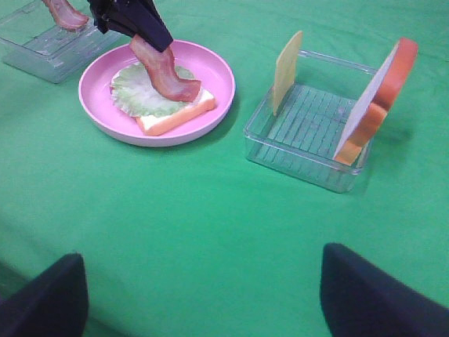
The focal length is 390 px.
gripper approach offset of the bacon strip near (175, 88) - 405 millimetres
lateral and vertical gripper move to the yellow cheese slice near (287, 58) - 125 millimetres right and 30 millimetres up
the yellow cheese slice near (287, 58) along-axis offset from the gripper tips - 422 millimetres
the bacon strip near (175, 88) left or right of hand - left
